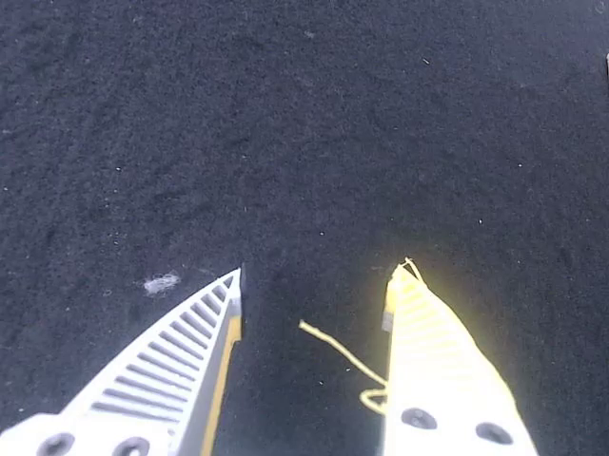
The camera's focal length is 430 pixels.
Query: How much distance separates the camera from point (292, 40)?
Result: Point (292, 40) sits about 22.1 centimeters away.
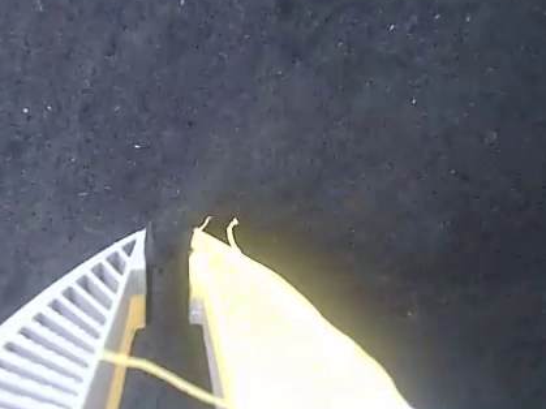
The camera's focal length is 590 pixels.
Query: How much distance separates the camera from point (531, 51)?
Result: Point (531, 51) sits about 13.5 centimeters away.
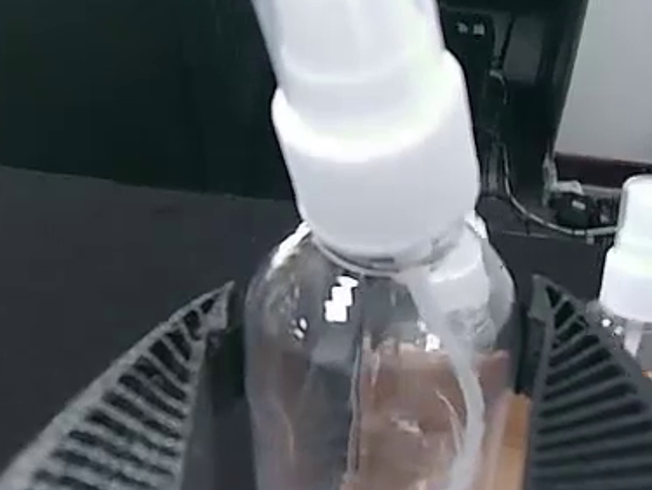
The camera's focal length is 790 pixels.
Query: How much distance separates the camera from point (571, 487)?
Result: Point (571, 487) sits about 9.1 centimeters away.
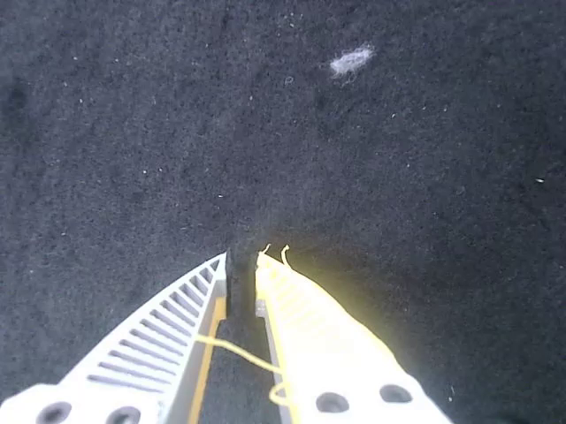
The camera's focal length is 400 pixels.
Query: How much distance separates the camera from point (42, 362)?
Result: Point (42, 362) sits about 13.7 centimeters away.
